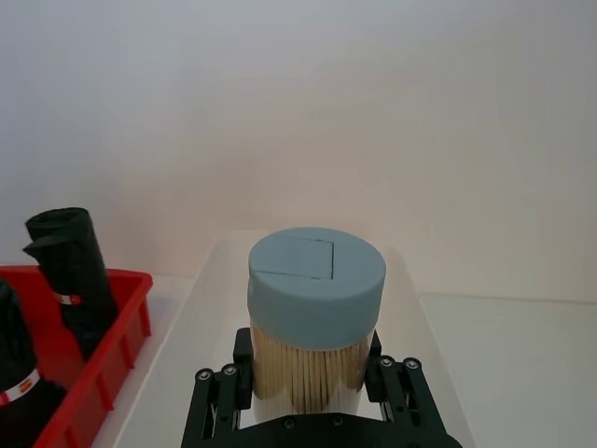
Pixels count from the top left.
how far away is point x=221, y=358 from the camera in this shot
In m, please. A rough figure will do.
The camera is 0.38 meters from point x=221, y=358.
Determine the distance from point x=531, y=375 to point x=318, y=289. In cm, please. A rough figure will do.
About 40 centimeters, straight-line.
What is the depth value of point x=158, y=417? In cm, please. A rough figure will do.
The depth is 25 centimeters.
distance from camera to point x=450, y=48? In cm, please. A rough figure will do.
35 centimeters or so.
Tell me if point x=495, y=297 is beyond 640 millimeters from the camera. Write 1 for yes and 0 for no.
0
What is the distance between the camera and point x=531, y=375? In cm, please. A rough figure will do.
Maybe 38 centimeters.
